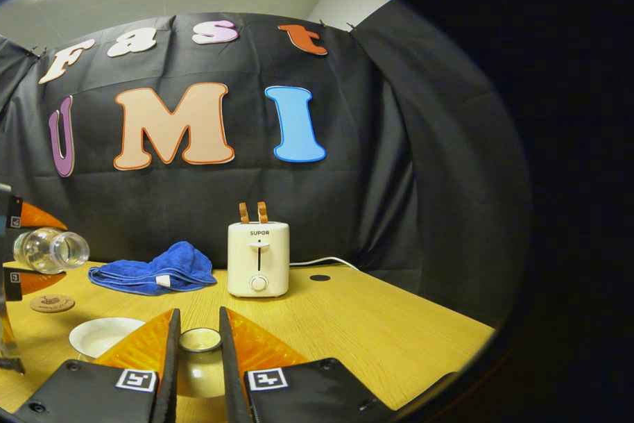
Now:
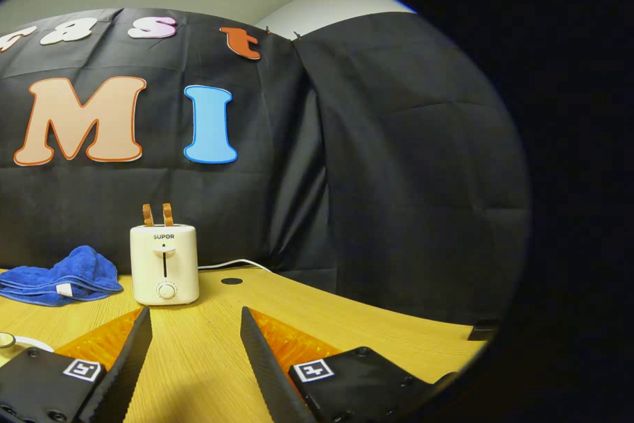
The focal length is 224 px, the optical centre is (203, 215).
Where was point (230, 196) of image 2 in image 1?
[321, 194]
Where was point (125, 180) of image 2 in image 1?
[220, 180]
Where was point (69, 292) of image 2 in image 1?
[167, 282]
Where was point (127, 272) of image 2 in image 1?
[222, 266]
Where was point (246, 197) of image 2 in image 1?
[336, 195]
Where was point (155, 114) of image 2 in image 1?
[241, 116]
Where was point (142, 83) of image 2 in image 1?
[224, 88]
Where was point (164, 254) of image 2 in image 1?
[259, 249]
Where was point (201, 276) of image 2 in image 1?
[291, 272]
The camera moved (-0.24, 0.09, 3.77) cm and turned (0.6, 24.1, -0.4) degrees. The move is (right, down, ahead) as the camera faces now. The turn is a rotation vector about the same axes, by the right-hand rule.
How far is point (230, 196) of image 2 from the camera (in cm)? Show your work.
Same point in image 1: (321, 194)
Lens distortion: too large to triangulate
Estimated depth ≈ 66.4 cm
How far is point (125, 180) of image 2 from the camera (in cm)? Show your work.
Same point in image 1: (220, 180)
Lens distortion: too large to triangulate
Estimated depth ≈ 59.8 cm
